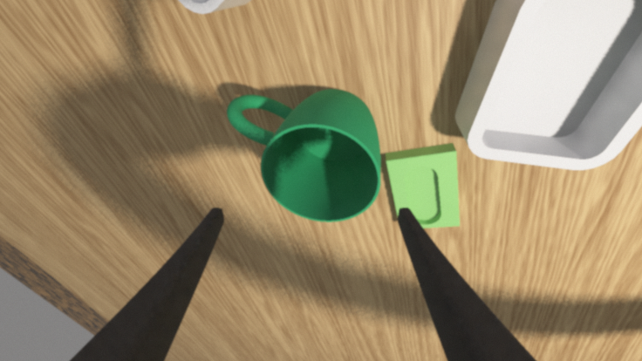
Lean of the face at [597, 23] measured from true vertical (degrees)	90
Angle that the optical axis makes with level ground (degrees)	50
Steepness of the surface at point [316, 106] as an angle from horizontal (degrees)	88
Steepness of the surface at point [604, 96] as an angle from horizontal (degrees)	89
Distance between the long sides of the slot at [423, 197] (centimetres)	3
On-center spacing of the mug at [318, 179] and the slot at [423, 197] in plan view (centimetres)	10
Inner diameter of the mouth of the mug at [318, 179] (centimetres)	7
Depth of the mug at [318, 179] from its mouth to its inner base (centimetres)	7
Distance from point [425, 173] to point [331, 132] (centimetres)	9
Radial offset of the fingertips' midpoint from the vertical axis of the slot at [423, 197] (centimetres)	10
